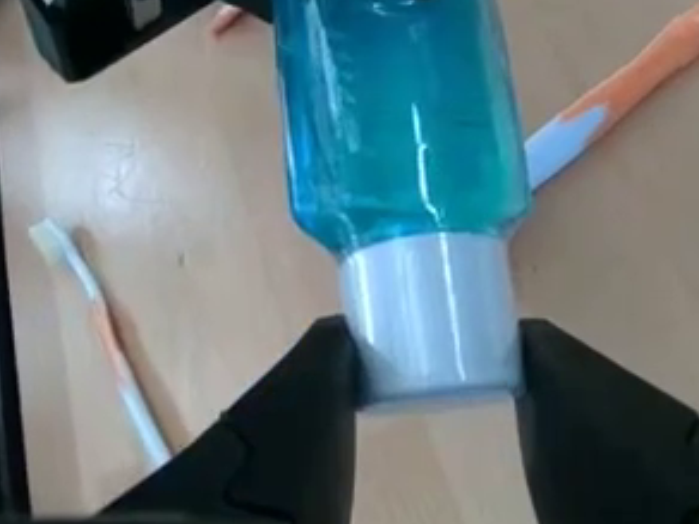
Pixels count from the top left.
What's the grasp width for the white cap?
0.021 metres
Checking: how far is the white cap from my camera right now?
0.094 metres
